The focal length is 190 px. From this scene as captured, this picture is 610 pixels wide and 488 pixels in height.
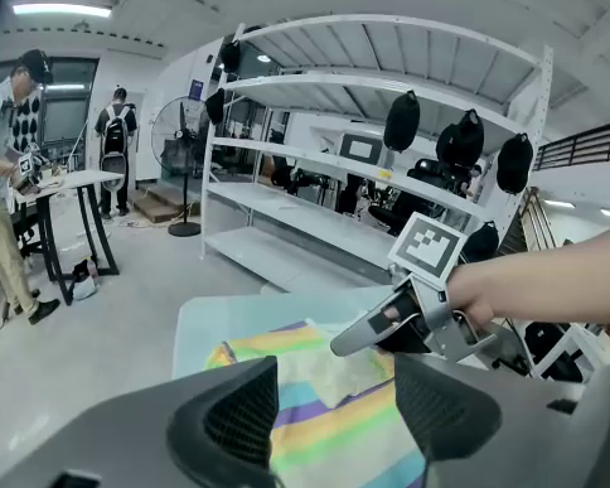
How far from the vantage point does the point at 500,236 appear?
1.889ft

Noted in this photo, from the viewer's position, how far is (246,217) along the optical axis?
2.22 metres

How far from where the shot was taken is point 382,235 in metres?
1.33

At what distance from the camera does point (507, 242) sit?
8.751 feet

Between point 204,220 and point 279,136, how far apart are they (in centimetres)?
196.9

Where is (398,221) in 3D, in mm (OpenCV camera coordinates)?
(866, -228, 1635)

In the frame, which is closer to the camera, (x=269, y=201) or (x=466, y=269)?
(x=466, y=269)

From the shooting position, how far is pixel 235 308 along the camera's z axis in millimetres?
374

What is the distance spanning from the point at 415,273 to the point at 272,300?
0.33 m

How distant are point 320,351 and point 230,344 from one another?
0.523ft

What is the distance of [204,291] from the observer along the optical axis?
1330 millimetres

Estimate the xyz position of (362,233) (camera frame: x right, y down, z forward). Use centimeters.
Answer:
(37.8, -7.2, 122.4)

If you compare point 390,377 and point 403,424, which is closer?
point 403,424

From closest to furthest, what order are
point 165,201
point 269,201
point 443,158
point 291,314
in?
1. point 291,314
2. point 443,158
3. point 269,201
4. point 165,201

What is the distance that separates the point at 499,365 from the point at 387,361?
1800mm

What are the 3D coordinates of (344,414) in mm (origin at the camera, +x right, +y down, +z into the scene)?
(50, 245, 207)

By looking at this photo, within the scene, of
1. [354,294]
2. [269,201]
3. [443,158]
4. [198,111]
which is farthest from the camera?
[198,111]

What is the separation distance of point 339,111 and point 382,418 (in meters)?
1.78

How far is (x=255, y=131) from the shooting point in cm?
580.6

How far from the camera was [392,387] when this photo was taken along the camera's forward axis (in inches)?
9.84

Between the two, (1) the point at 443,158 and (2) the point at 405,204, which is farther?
(2) the point at 405,204

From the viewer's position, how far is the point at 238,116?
5133 mm

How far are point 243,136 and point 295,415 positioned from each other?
22.018 ft
